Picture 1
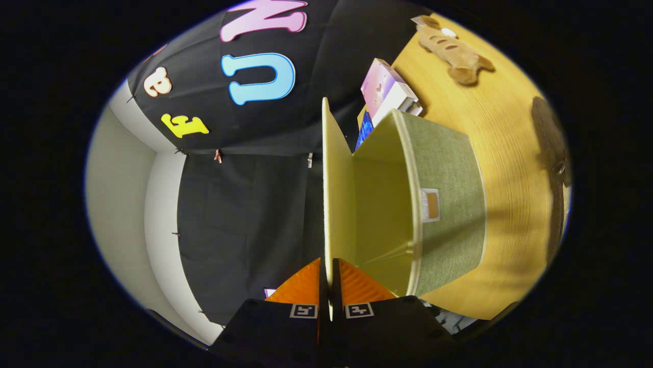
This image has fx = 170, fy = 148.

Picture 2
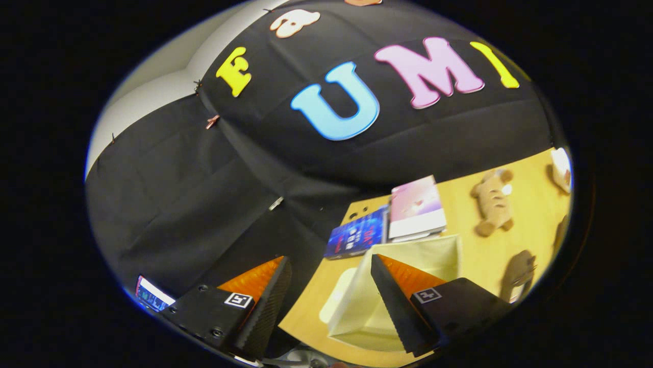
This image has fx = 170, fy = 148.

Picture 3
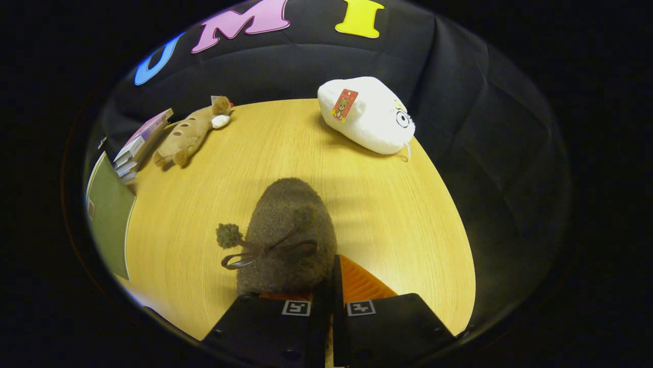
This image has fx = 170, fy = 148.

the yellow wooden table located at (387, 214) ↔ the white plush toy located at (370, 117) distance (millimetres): 159
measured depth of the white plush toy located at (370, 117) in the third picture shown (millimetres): 218
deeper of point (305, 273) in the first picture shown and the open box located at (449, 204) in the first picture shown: open box located at (449, 204) in the first picture shown
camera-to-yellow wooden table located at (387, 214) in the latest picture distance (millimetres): 205
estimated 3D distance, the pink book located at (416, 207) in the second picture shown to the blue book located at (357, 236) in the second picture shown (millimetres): 248
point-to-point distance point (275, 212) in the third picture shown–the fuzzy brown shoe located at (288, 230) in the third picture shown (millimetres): 23
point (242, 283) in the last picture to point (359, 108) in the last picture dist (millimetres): 264
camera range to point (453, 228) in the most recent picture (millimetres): 191
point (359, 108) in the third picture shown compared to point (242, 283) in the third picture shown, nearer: point (242, 283) in the third picture shown
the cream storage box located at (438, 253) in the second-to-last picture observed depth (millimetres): 273
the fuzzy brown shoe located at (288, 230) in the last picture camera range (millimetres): 121
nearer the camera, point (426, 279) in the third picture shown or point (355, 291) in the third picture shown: point (355, 291) in the third picture shown
